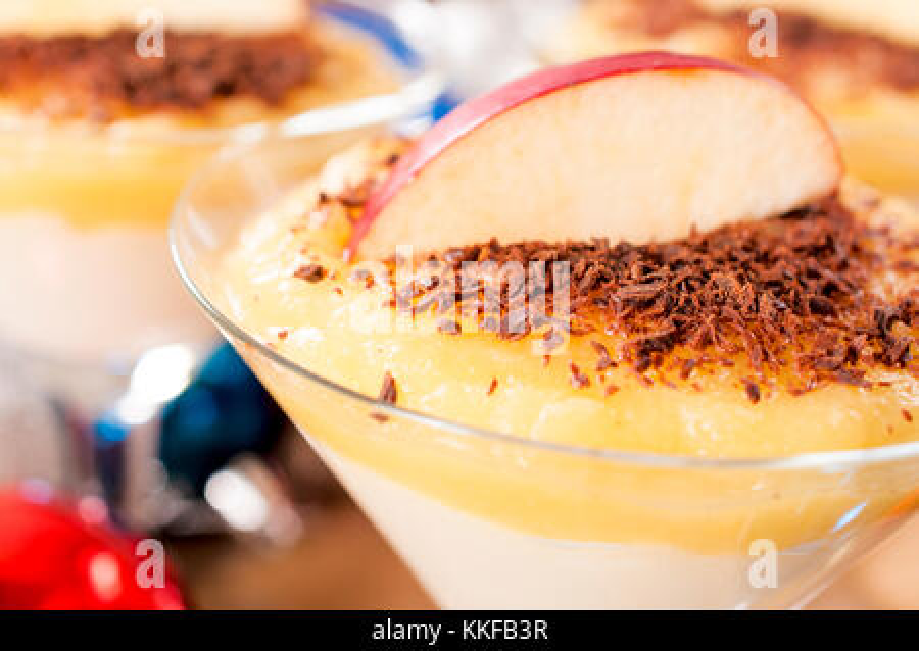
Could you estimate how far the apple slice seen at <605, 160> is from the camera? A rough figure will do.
19 cm.
